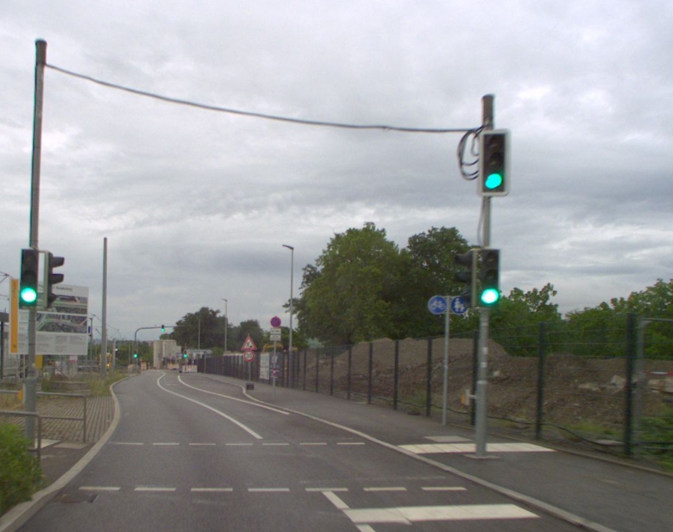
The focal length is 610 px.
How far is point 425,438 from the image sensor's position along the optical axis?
1136cm

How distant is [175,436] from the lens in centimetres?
1157

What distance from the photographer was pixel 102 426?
13.1 m

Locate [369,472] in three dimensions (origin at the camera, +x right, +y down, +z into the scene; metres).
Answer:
(0.39, 2.73, 8.04)

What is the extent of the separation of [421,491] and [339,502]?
3.70 feet

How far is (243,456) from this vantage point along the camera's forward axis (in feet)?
30.4

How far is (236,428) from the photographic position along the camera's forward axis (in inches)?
515

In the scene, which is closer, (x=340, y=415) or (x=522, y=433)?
(x=522, y=433)

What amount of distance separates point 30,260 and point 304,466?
5.14m

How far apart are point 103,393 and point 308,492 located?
70.1 feet

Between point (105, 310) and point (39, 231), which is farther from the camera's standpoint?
point (105, 310)

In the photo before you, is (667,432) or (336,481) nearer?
(336,481)

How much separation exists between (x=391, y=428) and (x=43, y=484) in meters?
8.07

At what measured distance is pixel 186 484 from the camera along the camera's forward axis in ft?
23.1

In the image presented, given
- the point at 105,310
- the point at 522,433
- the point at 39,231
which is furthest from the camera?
the point at 105,310

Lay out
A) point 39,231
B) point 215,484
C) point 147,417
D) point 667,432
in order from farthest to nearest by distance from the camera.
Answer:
point 147,417 → point 667,432 → point 39,231 → point 215,484

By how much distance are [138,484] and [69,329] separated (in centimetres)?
1976

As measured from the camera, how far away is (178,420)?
1469 centimetres

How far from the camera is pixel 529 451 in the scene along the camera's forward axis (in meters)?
9.91

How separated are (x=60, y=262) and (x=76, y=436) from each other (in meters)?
3.93

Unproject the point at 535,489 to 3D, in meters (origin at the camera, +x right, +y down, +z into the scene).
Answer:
(2.12, 2.44, 6.92)

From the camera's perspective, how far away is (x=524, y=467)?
333 inches

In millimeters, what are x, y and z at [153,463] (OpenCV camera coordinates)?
(-2783, 2923, 8562)
